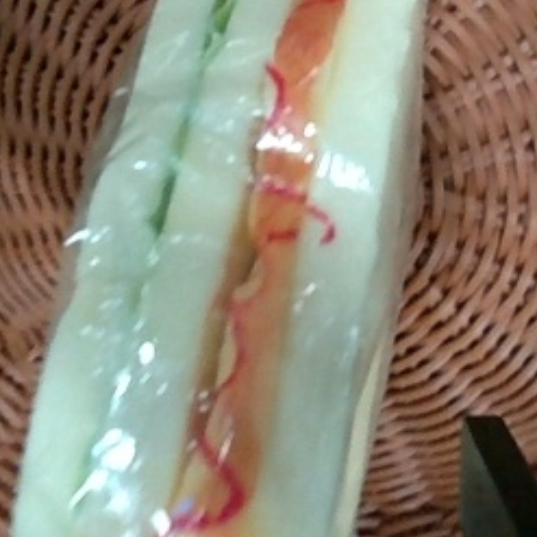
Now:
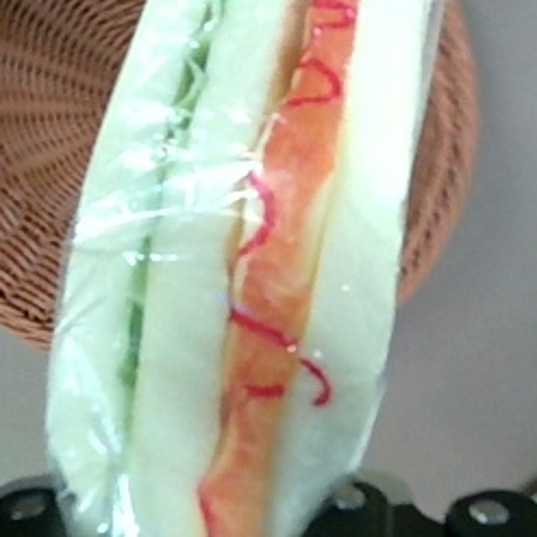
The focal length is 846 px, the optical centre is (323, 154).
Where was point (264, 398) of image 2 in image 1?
moved
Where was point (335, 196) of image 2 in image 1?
moved
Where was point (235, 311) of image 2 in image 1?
moved
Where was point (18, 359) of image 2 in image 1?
out of view
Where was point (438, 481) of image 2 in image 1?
out of view
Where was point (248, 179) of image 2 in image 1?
moved
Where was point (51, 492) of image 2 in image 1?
on the gripper
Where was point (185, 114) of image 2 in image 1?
moved
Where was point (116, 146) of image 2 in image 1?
moved
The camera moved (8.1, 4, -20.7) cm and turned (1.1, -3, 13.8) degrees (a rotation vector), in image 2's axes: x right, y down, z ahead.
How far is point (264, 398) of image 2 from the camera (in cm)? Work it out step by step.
Match in image 1: it moved, so can't triangulate
Estimated depth ~ 11.5 cm
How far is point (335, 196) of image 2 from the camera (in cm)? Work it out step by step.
Match in image 1: it moved, so can't triangulate
Estimated depth ~ 12.9 cm
